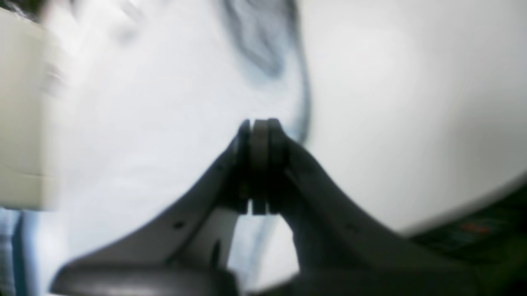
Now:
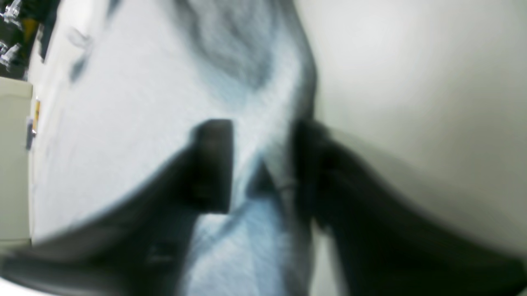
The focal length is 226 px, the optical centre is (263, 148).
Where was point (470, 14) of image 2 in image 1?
[375, 74]
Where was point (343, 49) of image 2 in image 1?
[326, 76]
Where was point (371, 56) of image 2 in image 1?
[337, 82]
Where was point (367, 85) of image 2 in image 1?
[332, 94]
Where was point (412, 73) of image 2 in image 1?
[350, 93]
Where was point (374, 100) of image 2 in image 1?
[333, 101]
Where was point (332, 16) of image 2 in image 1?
[325, 59]
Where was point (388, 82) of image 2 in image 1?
[341, 95]
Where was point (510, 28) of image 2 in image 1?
[385, 83]
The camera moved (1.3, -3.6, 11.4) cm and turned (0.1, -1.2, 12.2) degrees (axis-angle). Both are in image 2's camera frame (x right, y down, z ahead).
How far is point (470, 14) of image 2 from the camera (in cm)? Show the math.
Match in image 1: (375, 74)
Lens distortion: small
Corrected for the turn = (375, 74) rotated by (-0.1, 1.2, -12.2) degrees = (362, 51)
Shift in x = 362 - 470 = -108 px
Pixels from centre = 362 - 263 = 99 px
Depth = (focal length × move right - pixels from centre × move ahead) / shift = (226 × 1.3 - 99 × 11.4) / (-108) = (293.8 - 1128.6) / (-108) = -834.8 / (-108) = 7.7 cm
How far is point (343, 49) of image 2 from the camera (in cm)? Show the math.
Match in image 1: (326, 76)
Lens distortion: small
Corrected for the turn = (326, 76) rotated by (-0.1, 1.2, -12.2) degrees = (314, 64)
Shift in x = 314 - 343 = -29 px
Pixels from centre = 314 - 263 = 51 px
Depth = (focal length × move right - pixels from centre × move ahead) / shift = (226 × 1.3 - 51 × 11.4) / (-29) = (293.8 - 581.4) / (-29) = -287.6 / (-29) = 9.9 cm
